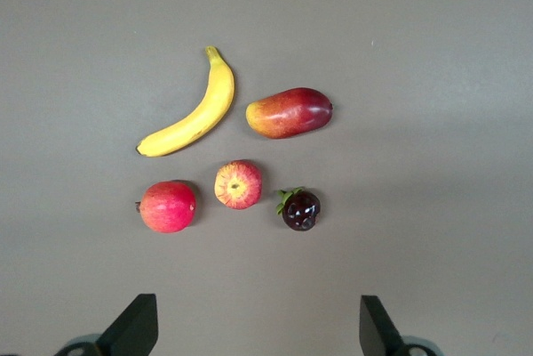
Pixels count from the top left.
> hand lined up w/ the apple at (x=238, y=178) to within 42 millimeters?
no
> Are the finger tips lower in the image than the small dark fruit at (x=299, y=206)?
Yes.
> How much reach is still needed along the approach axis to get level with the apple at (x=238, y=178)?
Approx. 321 millimeters.
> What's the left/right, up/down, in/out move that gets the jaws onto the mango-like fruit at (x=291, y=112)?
26 millimeters right, 130 millimeters up and 317 millimeters forward in the hand's frame.
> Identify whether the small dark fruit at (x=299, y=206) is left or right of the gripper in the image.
I'm going with right.
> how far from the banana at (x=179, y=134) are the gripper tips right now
The fingertips are 384 millimeters from the banana at (x=179, y=134).
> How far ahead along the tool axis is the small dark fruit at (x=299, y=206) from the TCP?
About 337 millimeters, forward only.
